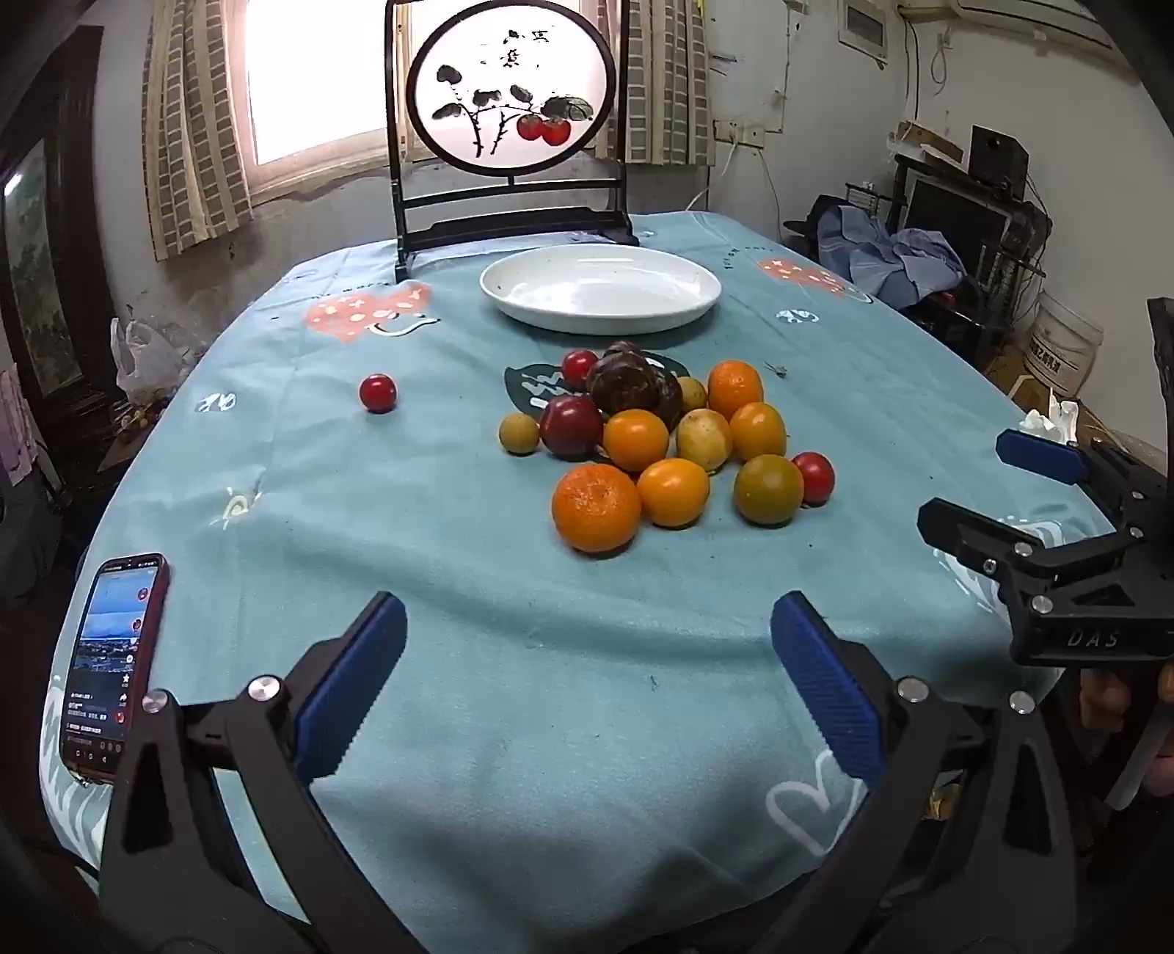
Toward the white plate at <580, 289>, the smooth orange fruit at <596, 501> needs a camera-frame move of 1 centimeter to the left, 22 centimeters up and 27 centimeters forward.
For the smooth orange fruit at <596, 501> to end up where the light blue cloth at <588, 756> is, the camera-frame move is 0 centimeters to the left, 9 centimeters down and 7 centimeters back.
